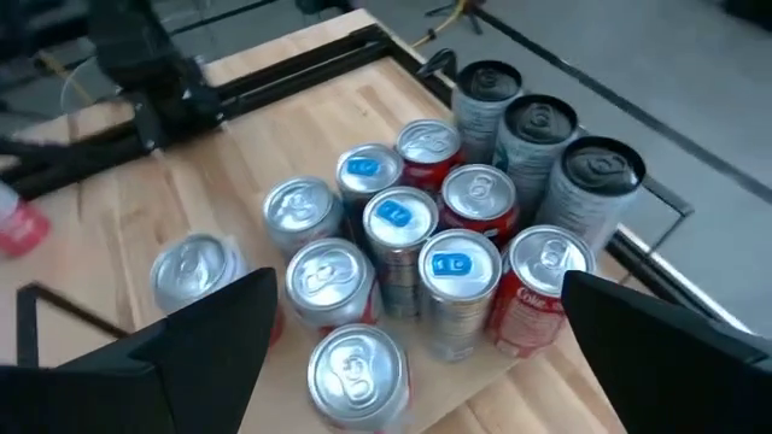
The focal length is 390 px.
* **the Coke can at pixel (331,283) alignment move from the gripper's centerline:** 0.053 m to the left, 0.078 m down
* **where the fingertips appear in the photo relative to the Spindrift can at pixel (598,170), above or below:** below
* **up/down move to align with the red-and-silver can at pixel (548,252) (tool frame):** 0.059 m down
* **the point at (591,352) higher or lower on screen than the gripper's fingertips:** lower
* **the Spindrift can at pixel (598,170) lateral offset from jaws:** 0.125 m to the right
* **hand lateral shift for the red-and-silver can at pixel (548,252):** 0.093 m to the right
